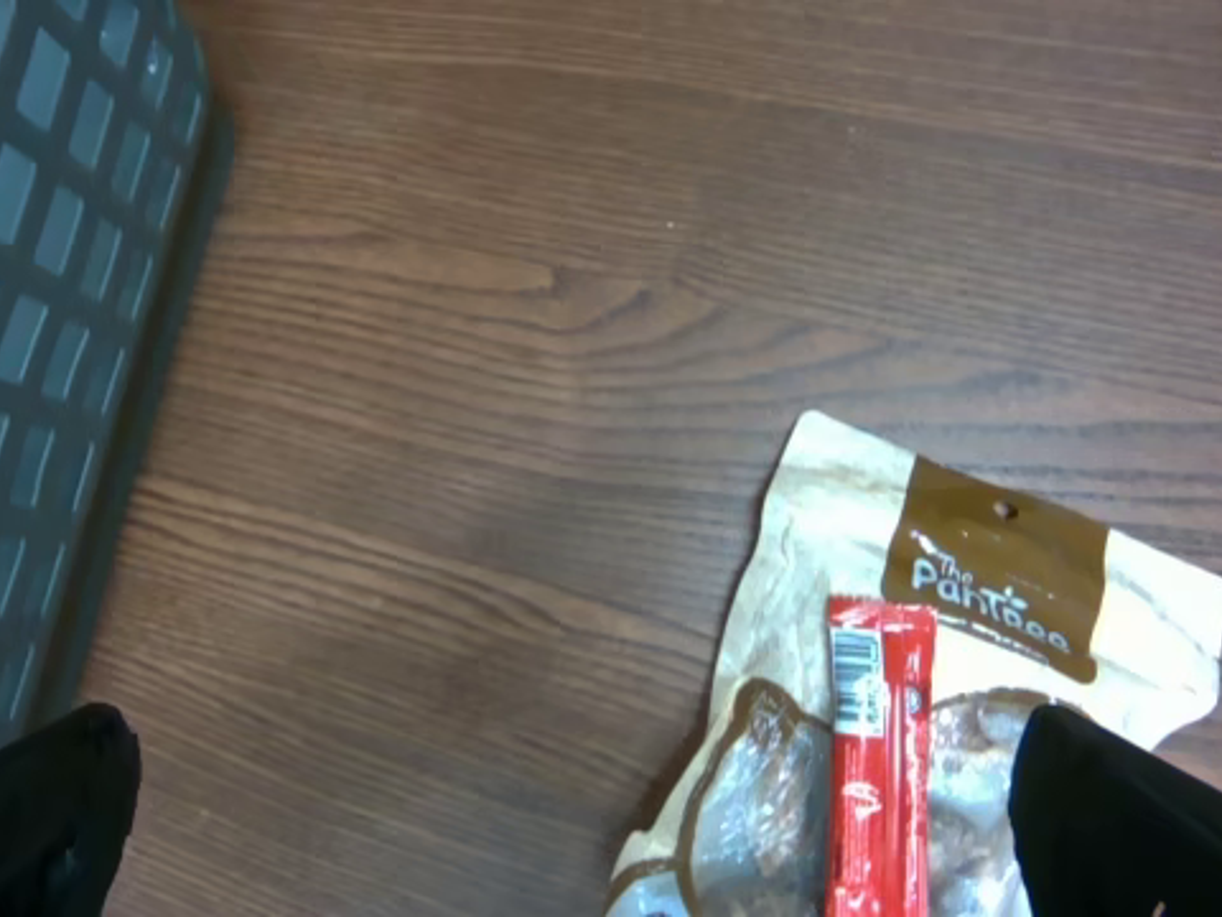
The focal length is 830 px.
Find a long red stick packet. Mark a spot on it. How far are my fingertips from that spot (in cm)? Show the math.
Where the fingertips would meet: pixel (554, 754), depth ~ 9.5 cm
Long red stick packet: pixel (879, 632), depth ~ 26.4 cm
Forward = object depth - fingertip depth = 26.4 - 9.5 = 16.9 cm
Right of the fingertips ~ 10.2 cm
Down from the fingertips ~ 2.1 cm
Straight-line distance = sqrt(forward**2 + right**2 + down**2) = sqrt(16.9**2 + 10.2**2 + 2.1**2) = 19.9 cm
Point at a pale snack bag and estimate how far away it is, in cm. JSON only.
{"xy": [1083, 622], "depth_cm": 26.8}
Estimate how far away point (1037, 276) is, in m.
0.310
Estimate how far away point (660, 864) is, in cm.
27.2
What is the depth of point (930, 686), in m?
0.260
